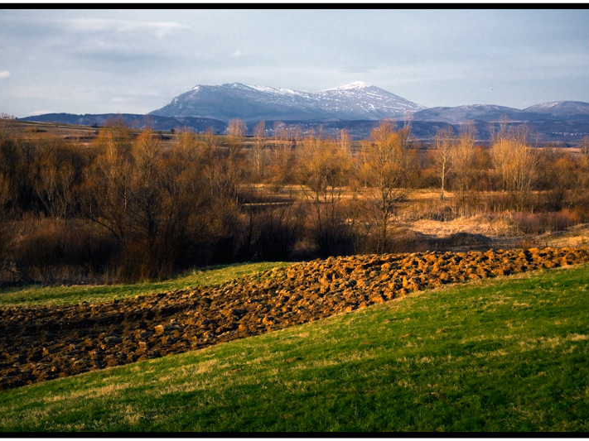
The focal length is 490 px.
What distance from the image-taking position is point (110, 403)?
959 cm

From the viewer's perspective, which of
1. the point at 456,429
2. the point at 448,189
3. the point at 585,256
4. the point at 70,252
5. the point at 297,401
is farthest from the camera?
the point at 448,189

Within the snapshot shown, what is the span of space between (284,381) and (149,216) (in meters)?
28.7

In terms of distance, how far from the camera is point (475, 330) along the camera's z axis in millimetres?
11532

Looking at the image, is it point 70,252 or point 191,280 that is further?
point 70,252

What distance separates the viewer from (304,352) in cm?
1201

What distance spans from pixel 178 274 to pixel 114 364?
808 inches

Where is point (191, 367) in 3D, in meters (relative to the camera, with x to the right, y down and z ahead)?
(-2.54, 3.65, 12.21)

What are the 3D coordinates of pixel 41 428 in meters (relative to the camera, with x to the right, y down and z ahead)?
(-4.28, 3.52, 8.38)

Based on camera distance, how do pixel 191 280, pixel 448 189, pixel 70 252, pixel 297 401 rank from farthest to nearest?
pixel 448 189
pixel 70 252
pixel 191 280
pixel 297 401

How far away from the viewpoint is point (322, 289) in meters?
20.0

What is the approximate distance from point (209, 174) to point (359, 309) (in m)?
32.8

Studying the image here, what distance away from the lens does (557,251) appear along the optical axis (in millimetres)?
19461

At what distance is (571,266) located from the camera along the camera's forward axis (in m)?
17.0

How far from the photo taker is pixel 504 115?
6658 cm

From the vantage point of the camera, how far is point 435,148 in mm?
79090

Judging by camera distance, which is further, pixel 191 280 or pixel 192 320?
pixel 191 280

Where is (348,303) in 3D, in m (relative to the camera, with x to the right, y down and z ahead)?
(1.92, 2.95, 17.48)

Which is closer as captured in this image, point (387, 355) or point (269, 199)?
point (387, 355)

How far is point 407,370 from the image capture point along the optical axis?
942 cm

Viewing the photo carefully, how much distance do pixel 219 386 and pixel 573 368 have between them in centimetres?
651

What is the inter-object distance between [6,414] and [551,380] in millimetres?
10299

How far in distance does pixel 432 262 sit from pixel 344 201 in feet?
93.1
